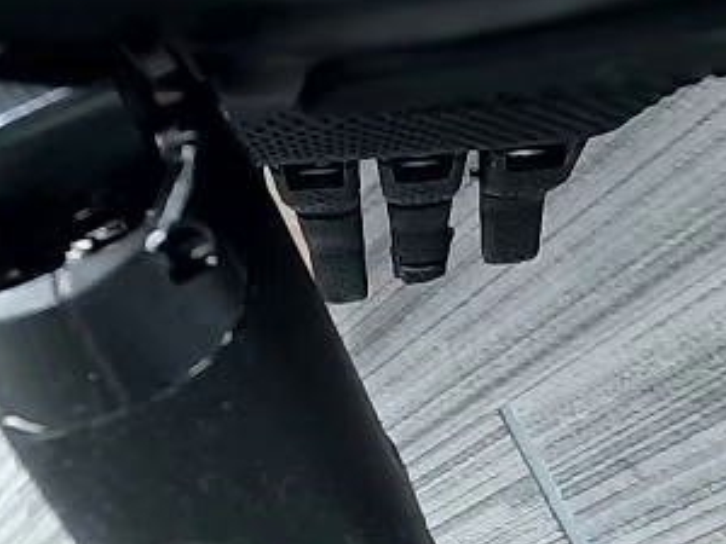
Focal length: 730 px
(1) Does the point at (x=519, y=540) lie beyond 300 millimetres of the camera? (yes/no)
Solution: yes
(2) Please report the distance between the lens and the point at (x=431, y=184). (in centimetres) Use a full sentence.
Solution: The point at (x=431, y=184) is at a depth of 14.2 centimetres.
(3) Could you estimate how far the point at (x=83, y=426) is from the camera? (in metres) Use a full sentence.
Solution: Seen from the camera, the point at (x=83, y=426) lies at a depth of 0.055 metres.
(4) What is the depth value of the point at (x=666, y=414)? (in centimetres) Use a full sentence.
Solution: In camera coordinates, the point at (x=666, y=414) has a depth of 61.9 centimetres.
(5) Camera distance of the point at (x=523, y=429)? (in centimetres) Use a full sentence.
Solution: The point at (x=523, y=429) is at a depth of 69.4 centimetres.
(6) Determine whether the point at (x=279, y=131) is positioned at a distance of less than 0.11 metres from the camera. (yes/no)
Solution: yes
